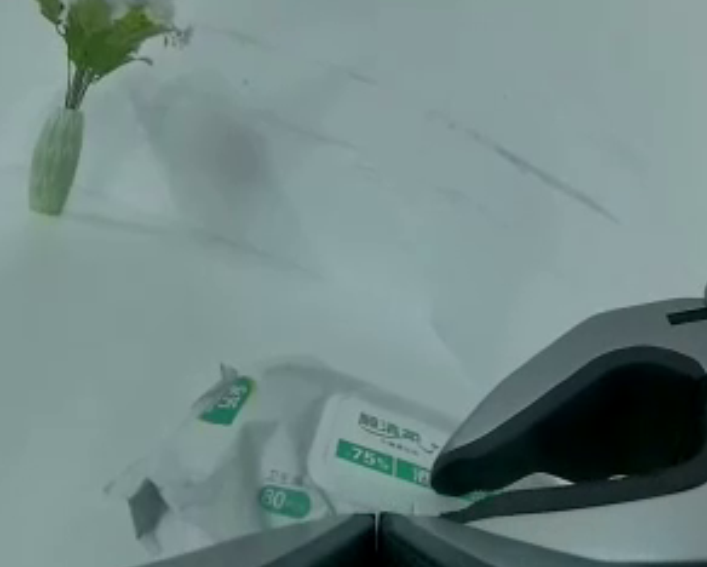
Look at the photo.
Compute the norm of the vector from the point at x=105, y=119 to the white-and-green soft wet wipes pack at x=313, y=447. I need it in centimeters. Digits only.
72.3

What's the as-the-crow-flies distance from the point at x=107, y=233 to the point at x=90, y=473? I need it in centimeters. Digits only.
38.6

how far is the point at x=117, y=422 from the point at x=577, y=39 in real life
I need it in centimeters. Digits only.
86.5

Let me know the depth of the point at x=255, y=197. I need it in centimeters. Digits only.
62.0

